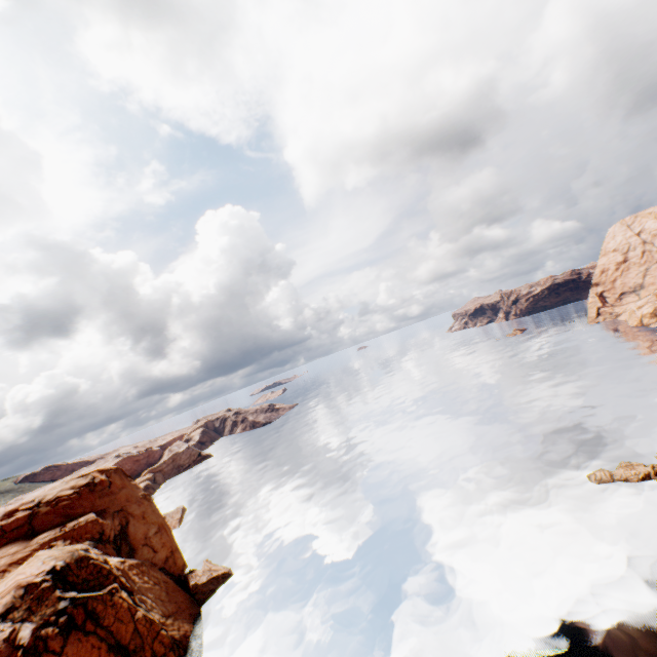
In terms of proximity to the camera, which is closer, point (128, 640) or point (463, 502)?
point (128, 640)

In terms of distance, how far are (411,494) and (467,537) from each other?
41.6ft

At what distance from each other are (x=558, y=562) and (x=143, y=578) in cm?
4360

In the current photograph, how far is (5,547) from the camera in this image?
36.6 meters

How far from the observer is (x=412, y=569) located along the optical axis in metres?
34.0

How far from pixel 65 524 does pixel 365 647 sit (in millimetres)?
38059

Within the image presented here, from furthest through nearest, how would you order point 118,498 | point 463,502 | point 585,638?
1. point 118,498
2. point 463,502
3. point 585,638

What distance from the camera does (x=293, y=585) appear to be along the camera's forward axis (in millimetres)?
38250

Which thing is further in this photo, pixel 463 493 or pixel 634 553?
pixel 463 493

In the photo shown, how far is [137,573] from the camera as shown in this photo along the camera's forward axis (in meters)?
38.0

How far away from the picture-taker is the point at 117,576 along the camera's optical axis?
1232 inches

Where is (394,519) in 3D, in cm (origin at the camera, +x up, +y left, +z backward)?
(-2519, -871, -4322)

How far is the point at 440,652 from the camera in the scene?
25.0m

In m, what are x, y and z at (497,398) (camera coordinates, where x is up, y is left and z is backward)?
(-15.33, -36.82, -71.62)

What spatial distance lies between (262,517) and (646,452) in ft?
183

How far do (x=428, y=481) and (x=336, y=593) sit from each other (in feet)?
68.8

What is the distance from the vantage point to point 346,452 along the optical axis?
7419 cm

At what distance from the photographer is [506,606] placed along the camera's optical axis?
26609 mm

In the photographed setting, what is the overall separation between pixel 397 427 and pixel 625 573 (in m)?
52.4

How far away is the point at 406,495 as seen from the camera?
48.0m

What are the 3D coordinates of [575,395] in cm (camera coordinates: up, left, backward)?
(-1208, -4437, -5903)

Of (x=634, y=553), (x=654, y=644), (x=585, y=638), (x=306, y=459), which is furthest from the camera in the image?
(x=306, y=459)
